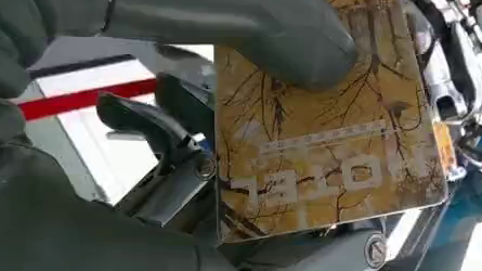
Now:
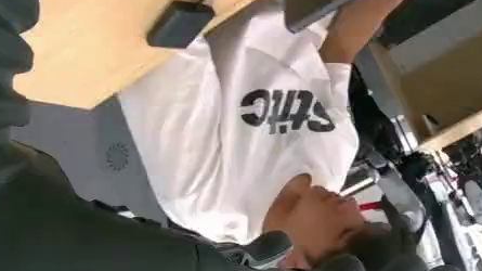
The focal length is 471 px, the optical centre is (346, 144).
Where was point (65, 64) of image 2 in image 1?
out of view
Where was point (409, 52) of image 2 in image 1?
out of view
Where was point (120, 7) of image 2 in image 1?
out of view
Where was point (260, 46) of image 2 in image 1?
out of view
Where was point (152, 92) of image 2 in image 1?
out of view
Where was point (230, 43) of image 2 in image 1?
out of view
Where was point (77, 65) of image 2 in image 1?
out of view
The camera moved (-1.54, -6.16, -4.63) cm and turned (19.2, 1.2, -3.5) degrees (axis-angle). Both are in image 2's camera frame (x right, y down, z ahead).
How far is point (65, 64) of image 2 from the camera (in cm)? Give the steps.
Match in image 1: out of view, so can't triangulate
Depth ≈ 52.2 cm
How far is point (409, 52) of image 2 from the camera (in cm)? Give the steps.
Match in image 1: out of view, so can't triangulate
Depth ≈ 312.5 cm
